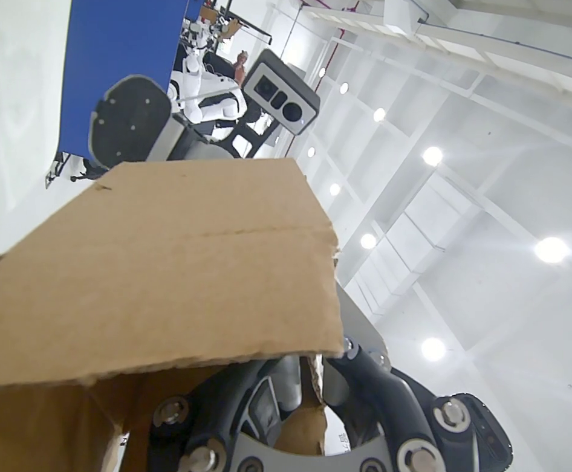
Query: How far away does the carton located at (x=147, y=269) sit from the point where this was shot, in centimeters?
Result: approximately 6.5 centimeters
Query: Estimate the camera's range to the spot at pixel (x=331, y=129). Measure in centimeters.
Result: approximately 979.7 centimeters
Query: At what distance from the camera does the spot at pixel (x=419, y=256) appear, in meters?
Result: approximately 6.219 meters
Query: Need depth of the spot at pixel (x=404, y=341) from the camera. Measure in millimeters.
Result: approximately 6095 millimeters
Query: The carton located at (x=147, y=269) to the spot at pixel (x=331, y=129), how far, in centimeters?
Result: approximately 1044.7 centimeters
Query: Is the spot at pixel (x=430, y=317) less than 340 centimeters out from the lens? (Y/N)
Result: N
